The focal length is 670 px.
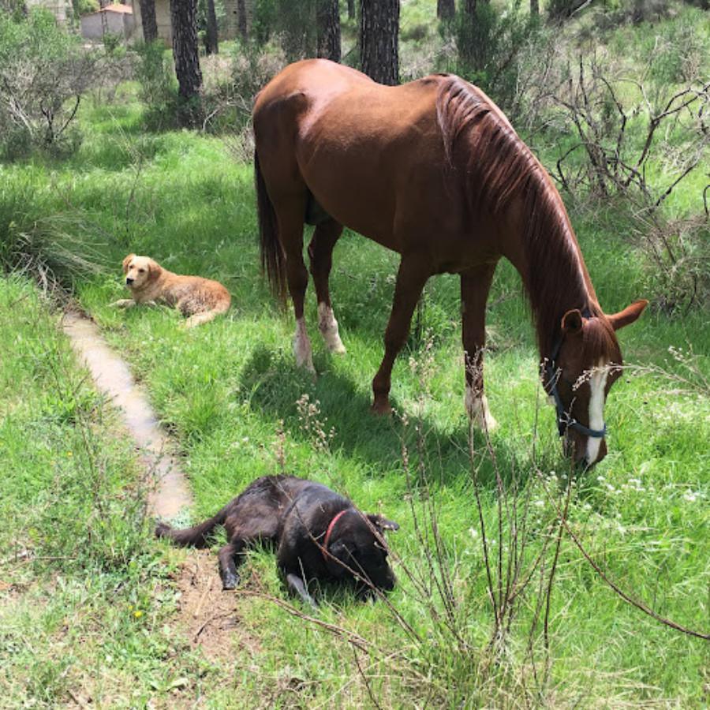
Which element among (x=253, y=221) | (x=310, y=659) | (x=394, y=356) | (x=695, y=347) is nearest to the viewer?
(x=310, y=659)

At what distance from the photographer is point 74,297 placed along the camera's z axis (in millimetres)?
6168

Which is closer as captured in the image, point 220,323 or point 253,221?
point 220,323

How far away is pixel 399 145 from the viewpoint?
4004 mm

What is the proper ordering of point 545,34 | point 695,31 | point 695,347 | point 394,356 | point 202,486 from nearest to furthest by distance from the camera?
point 202,486, point 394,356, point 695,347, point 545,34, point 695,31

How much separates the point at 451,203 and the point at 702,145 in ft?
12.2

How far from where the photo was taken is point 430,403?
438 cm

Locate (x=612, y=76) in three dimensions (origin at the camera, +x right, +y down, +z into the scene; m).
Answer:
(3.46, -3.74, 9.01)

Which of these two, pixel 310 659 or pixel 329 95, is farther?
pixel 329 95

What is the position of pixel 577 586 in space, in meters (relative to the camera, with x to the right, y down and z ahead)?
(0.93, 0.96, 2.79)

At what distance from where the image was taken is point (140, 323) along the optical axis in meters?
5.59

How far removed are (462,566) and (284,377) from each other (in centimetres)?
216

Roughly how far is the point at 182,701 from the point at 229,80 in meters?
14.5

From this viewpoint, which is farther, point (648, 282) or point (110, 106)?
point (110, 106)

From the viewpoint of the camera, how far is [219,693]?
242 cm

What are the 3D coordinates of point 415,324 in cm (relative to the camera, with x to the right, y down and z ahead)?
(47, -24, 525)

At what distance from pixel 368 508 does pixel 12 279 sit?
4253 mm

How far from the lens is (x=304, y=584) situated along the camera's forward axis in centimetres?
281

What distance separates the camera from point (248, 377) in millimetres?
4699

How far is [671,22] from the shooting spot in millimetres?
18859

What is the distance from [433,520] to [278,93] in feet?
13.0

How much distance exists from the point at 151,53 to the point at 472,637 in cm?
1482

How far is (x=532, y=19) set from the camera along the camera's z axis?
10273mm
